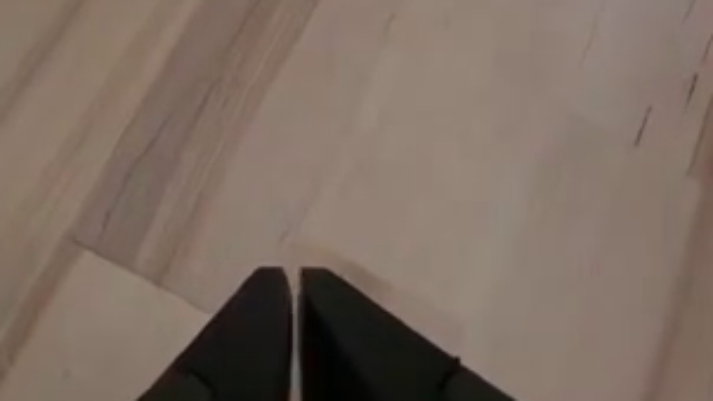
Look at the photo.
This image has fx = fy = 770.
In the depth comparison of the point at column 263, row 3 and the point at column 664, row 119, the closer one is the point at column 263, row 3.
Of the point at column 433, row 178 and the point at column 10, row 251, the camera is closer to the point at column 10, row 251.
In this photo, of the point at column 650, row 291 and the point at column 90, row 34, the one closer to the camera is the point at column 90, row 34.
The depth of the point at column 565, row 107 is 20.9 centimetres.
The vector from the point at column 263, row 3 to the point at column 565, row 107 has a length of 8.3 centimetres.
